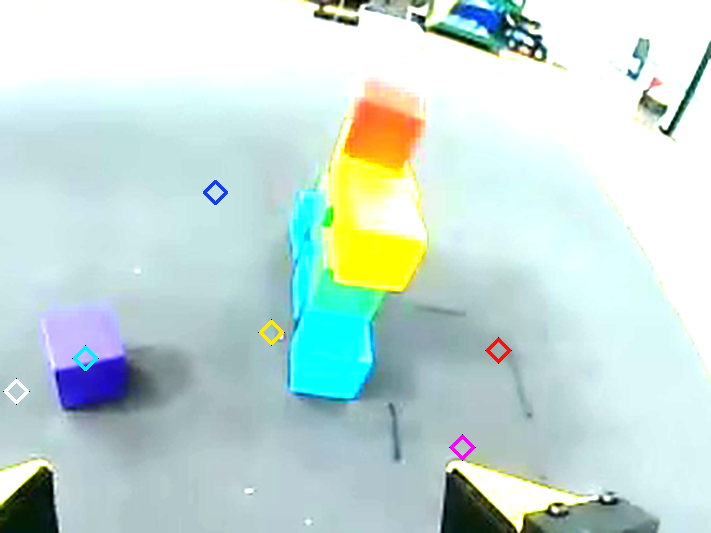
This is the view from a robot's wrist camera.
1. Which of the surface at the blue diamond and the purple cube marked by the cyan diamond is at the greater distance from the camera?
The surface at the blue diamond.
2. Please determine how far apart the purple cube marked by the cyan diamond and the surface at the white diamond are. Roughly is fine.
5 centimetres.
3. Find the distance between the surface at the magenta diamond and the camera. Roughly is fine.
25 centimetres.
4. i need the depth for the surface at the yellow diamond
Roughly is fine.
27 centimetres.
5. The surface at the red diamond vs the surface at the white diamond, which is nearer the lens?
The surface at the white diamond.
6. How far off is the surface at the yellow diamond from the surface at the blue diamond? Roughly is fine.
12 centimetres.
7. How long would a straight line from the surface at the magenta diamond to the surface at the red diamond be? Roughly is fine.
8 centimetres.
